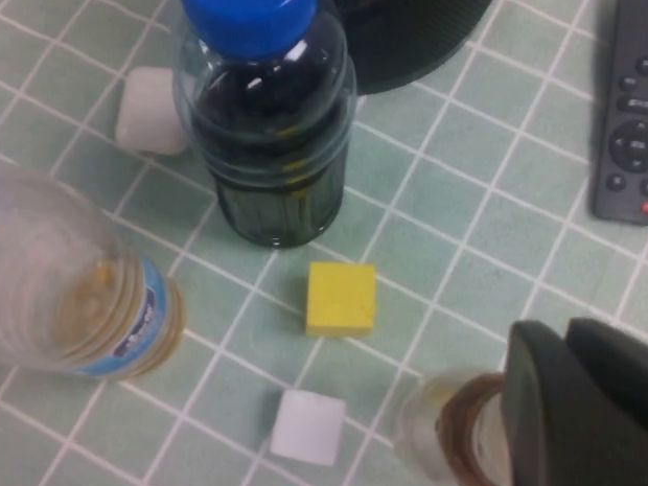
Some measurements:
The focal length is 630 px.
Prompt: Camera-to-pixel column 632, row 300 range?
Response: Estimated at 381 mm.

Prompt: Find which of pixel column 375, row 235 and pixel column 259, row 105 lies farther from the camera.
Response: Probably pixel column 375, row 235.

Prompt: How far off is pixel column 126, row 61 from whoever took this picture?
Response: 437 mm, roughly.

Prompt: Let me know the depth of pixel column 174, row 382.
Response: Depth: 372 mm.

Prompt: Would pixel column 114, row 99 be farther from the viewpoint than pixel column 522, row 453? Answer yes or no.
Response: Yes.

